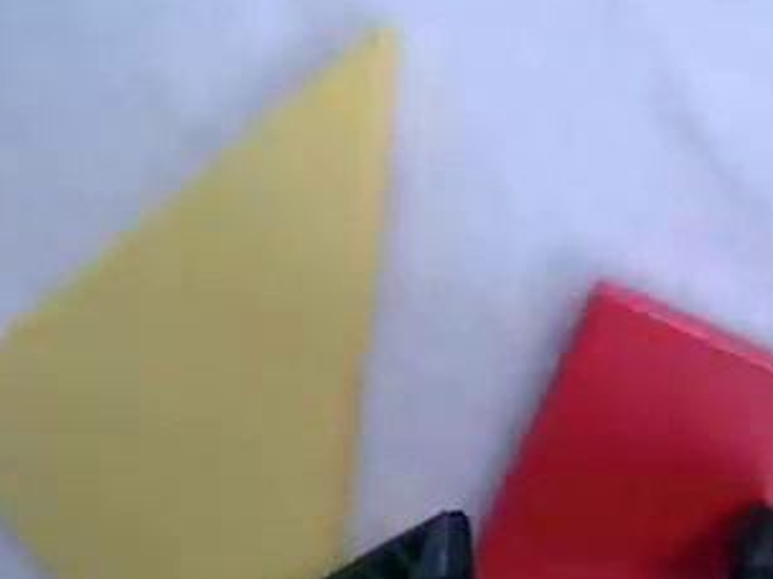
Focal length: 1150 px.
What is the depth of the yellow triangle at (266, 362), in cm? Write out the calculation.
Physical size ≈ 3.7 cm
Edge pixels: (145, 218), (352, 466)
Size in the image = √((352 − 145)² + (466 − 218)²) = 323 px
Distance = focal length × physical size / size in the image = 1150 × 3.7 / 323 = 13.2 cm
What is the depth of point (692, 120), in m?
0.123
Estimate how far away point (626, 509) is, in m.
0.130
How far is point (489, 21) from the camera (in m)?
0.123
